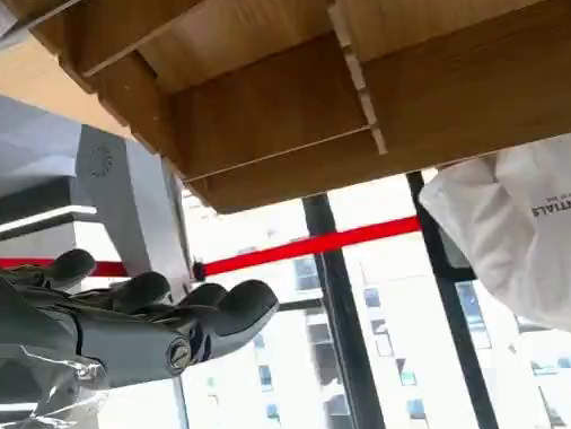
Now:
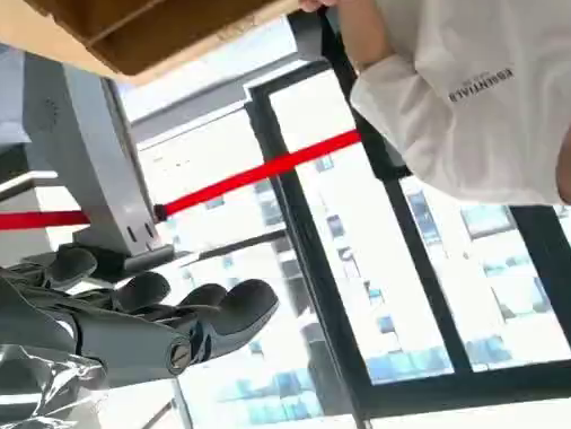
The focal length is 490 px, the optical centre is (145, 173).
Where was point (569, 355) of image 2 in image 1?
out of view
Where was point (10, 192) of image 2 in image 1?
[48, 223]
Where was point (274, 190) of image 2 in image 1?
[316, 260]
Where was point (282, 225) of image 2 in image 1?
[319, 294]
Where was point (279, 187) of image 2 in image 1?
[320, 259]
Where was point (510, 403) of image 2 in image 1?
out of view
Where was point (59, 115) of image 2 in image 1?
[113, 165]
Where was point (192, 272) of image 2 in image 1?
hidden
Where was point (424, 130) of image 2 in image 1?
[500, 242]
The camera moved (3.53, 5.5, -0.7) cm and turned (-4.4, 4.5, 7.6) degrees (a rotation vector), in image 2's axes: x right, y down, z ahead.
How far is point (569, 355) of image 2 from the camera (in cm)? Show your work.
Match in image 1: out of view, so can't triangulate
Depth by eye ≈ 279.5 cm
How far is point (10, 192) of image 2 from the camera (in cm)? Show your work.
Match in image 1: (48, 223)
Lens distortion: small
Corrected for the turn = (48, 223) rotated by (4.4, -4.5, -7.6) degrees = (13, 201)
Shift in y = 201 − 192 = 9 px, too small to triangulate
Depth by eye ≈ 339.9 cm
